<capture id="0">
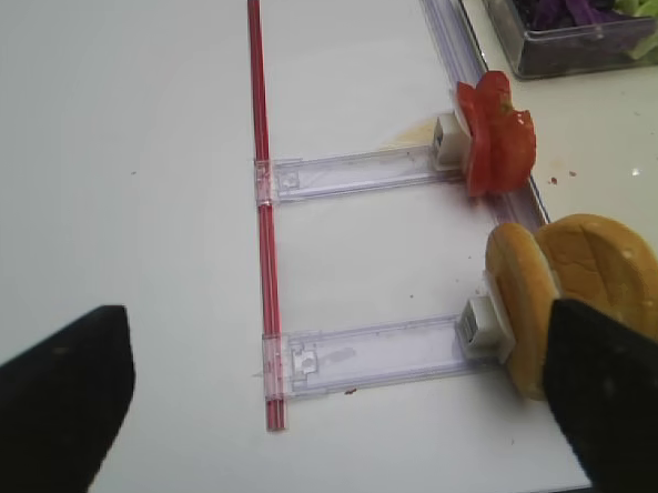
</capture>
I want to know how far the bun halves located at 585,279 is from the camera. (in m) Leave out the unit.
0.278

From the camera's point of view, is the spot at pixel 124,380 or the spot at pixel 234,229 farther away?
spot at pixel 234,229

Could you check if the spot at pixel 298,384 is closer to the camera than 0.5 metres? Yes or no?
Yes.

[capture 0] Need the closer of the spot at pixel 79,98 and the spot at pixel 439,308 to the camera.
spot at pixel 439,308

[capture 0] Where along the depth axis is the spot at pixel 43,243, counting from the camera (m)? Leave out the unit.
0.394

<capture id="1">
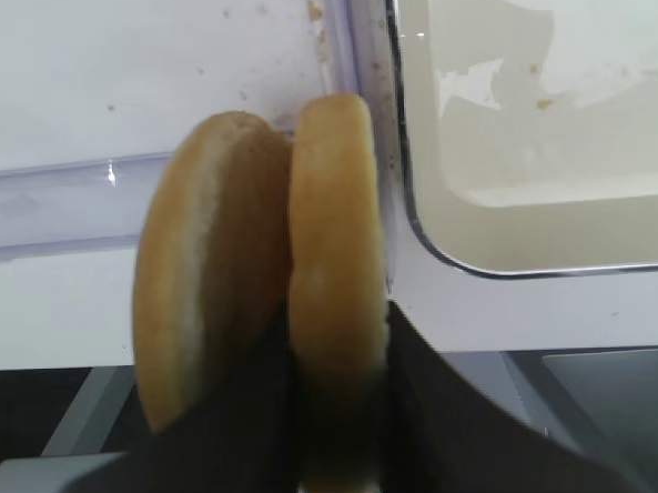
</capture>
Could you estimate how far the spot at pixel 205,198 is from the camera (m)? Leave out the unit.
0.106

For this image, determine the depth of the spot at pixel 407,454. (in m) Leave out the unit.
0.072

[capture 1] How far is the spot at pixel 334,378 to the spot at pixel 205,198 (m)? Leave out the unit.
0.042

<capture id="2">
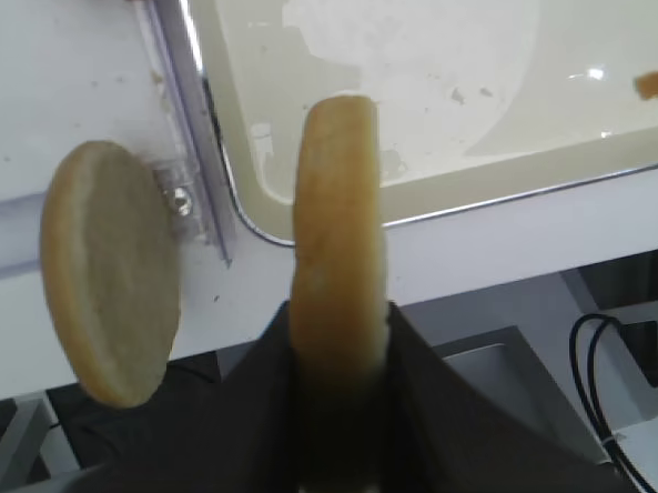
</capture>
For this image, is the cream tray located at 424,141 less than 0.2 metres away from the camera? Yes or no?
No.

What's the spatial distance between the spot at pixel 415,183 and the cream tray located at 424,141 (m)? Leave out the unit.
0.021

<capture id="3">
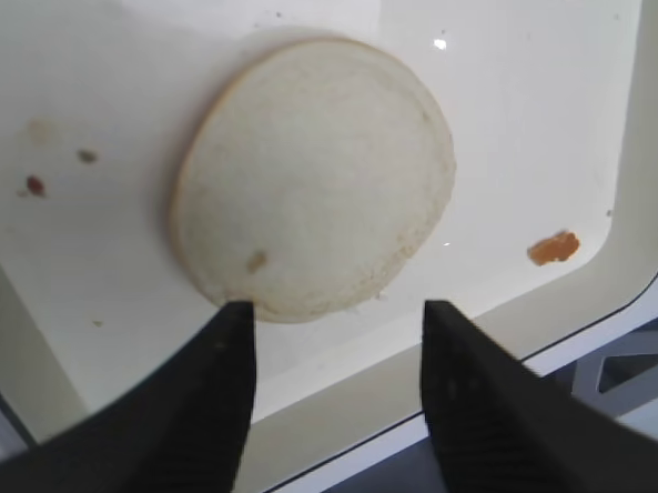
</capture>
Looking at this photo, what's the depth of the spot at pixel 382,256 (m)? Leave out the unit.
0.188

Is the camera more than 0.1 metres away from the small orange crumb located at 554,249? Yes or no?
Yes.

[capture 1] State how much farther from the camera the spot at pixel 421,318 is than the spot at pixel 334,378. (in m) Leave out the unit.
0.121

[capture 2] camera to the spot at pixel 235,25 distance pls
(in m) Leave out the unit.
0.221

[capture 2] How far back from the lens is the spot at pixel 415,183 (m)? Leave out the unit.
0.261

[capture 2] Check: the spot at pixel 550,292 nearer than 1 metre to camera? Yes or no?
Yes.

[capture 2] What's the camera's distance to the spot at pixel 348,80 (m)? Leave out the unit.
0.236

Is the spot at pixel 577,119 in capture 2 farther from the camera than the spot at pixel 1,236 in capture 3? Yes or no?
Yes.

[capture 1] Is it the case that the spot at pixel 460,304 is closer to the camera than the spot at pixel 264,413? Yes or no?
No.

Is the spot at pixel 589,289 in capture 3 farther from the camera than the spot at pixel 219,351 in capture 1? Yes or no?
Yes.

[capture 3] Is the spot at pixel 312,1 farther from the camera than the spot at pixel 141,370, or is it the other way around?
spot at pixel 141,370

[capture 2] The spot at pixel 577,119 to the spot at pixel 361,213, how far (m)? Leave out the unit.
0.212

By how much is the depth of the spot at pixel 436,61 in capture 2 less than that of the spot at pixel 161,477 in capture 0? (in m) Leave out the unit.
0.075

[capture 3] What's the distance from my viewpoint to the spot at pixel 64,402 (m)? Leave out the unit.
0.182

